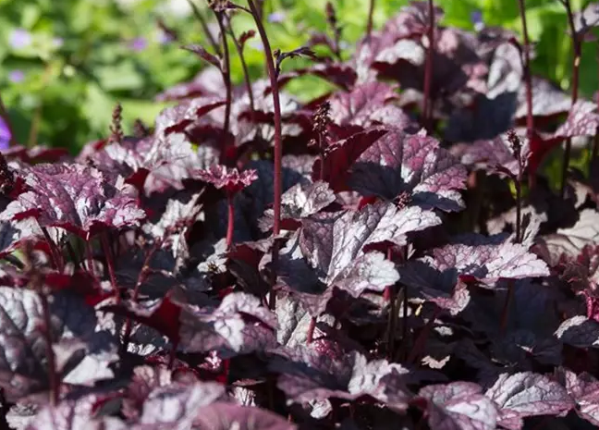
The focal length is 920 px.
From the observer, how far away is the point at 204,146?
87.4 inches

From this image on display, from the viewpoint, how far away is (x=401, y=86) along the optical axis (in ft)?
8.21

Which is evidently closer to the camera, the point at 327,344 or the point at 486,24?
the point at 327,344

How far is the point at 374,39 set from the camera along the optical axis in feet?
8.42

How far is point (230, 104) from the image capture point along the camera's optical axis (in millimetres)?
2159

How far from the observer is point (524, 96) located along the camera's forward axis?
2496 mm

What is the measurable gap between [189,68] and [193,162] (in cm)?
229

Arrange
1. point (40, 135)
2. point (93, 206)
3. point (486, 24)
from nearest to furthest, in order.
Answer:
point (93, 206) → point (486, 24) → point (40, 135)

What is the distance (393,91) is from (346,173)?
1.44 feet

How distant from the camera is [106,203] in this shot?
1729 mm

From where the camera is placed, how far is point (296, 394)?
146 cm

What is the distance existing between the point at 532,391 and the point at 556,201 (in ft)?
2.48

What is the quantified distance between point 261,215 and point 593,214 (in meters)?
0.83

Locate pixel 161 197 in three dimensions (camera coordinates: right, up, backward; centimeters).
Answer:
(-32, 4, -214)

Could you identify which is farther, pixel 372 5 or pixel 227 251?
pixel 372 5

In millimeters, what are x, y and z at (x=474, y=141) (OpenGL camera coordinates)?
(450, 188, -2372)

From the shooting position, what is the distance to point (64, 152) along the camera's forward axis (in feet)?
7.68

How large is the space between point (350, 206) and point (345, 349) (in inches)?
13.6

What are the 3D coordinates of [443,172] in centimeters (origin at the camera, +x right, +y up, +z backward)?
(30, 9, -191)

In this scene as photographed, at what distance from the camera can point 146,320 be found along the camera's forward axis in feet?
4.89

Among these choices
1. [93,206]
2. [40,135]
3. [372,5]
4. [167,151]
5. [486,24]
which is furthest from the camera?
[40,135]

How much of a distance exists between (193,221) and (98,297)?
52 centimetres

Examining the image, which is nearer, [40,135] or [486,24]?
[486,24]
